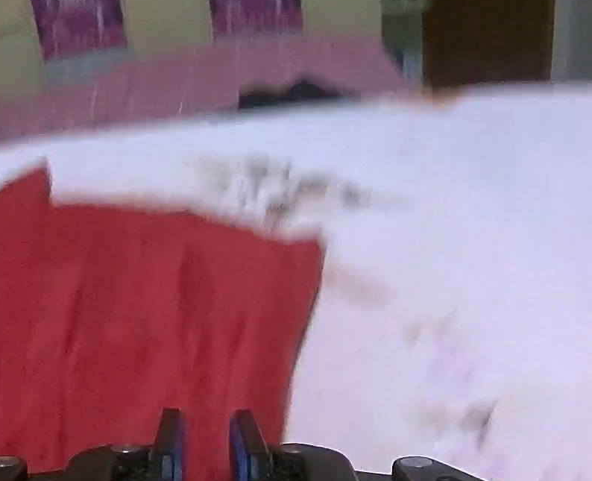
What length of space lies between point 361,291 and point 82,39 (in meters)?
2.269

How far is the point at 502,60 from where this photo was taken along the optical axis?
2849mm

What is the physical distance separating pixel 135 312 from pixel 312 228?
18.4cm

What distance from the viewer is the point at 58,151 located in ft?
1.751

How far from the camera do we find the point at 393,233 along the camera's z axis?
377mm

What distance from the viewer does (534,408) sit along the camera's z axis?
24.4cm

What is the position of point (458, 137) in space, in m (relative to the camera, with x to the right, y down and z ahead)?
(0.155, -0.098, 0.512)

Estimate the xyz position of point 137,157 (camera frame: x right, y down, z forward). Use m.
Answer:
(-0.144, -0.078, 0.499)

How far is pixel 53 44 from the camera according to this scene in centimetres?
216.8

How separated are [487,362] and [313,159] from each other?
0.839ft

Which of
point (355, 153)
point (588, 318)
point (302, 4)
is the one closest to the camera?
point (588, 318)

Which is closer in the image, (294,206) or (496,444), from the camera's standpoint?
(496,444)

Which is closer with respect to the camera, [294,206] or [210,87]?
[294,206]

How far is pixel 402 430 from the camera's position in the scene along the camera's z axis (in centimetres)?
23.9

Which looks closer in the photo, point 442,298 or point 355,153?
point 442,298

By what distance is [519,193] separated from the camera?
0.420 meters

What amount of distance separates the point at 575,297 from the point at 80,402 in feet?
0.921

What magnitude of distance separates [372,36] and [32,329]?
235.4 cm

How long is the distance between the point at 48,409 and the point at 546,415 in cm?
21.9

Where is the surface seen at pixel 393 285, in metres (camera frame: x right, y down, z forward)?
(0.058, 0.026, 0.327)

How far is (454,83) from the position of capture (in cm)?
289.4

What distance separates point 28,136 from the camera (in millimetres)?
1438

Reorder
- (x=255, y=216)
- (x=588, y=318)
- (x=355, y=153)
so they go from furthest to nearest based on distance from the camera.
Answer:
(x=355, y=153)
(x=255, y=216)
(x=588, y=318)
